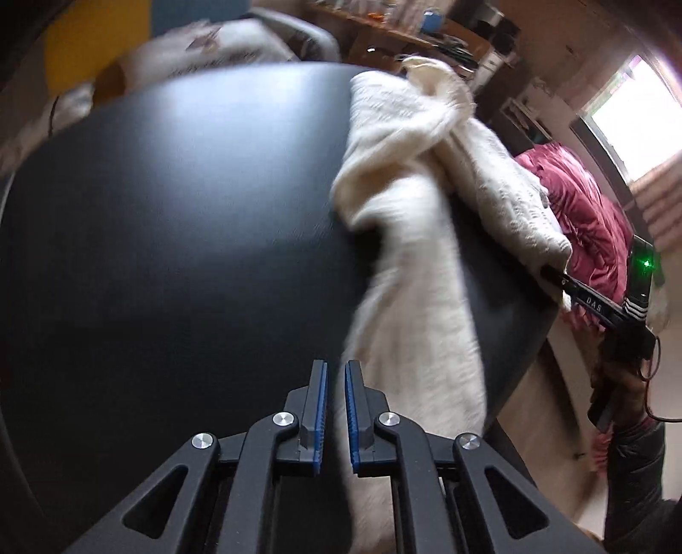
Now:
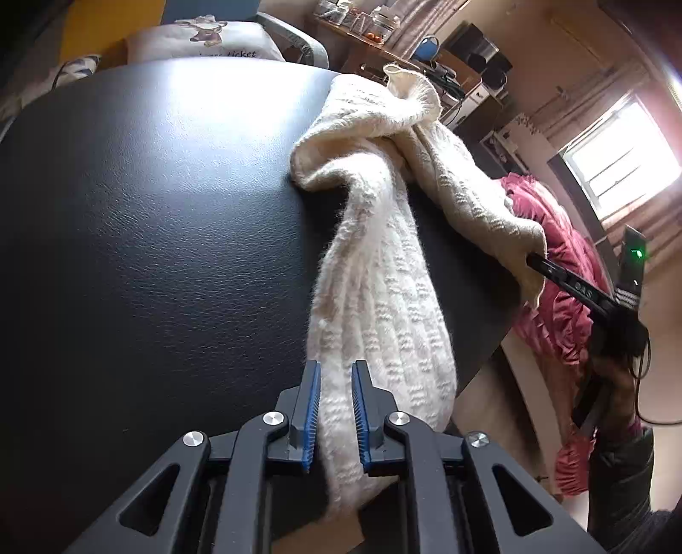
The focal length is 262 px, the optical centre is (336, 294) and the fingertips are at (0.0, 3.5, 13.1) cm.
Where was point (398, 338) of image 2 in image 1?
[430, 374]
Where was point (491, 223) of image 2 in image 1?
[525, 240]
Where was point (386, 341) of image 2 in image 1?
[418, 377]
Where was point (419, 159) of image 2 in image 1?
[458, 167]
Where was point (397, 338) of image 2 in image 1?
[429, 374]
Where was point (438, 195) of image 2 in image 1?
[476, 205]
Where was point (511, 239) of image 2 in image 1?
[542, 257]
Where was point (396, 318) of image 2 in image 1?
[430, 355]
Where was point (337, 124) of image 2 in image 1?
[377, 152]
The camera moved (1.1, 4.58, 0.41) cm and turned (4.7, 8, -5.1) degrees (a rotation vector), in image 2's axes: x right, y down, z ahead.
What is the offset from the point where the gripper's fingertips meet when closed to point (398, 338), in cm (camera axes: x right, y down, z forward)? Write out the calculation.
Same point in image 1: (430, 374)
Lens distortion: too large to triangulate
Estimated depth ~ 15.9 cm
Right of the camera = (x - centre x) * depth / focal length = (398 - 336) * 15.9 / 262 = 3.8 cm
Down from the camera = (y - centre y) * depth / focal length = (338 - 294) * 15.9 / 262 = 2.7 cm
From the fingertips = (right, down, depth) - fingertips = (3.8, 2.7, 15.9) - (0.0, 3.5, 13.1) = (3.8, -0.8, 2.8) cm
If I closed now, would that point be between the fingertips? no
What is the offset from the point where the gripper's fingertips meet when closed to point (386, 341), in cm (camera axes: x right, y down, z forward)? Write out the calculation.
Same point in image 1: (418, 377)
Lens distortion: too large to triangulate
Estimated depth ~ 15.5 cm
Right of the camera = (x - centre x) * depth / focal length = (386 - 336) * 15.5 / 262 = 3.0 cm
Down from the camera = (y - centre y) * depth / focal length = (341 - 294) * 15.5 / 262 = 2.8 cm
From the fingertips = (right, down, depth) - fingertips = (3.0, 2.8, 15.5) - (0.0, 3.5, 13.1) = (3.0, -0.7, 2.4) cm
If I closed now, would that point be between the fingertips? no
